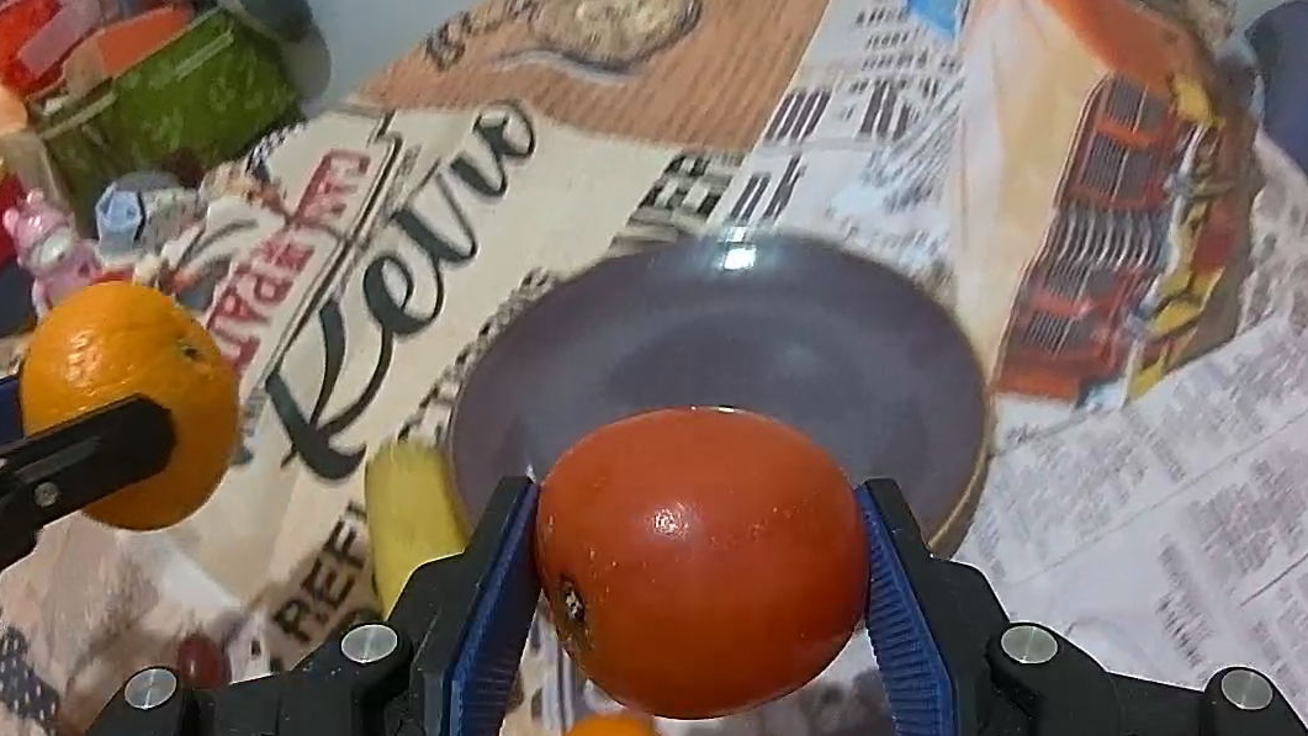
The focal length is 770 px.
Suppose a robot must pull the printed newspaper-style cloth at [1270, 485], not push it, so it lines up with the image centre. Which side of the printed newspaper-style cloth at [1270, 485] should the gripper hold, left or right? left
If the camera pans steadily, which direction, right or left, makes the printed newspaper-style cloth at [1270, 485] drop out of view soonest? left
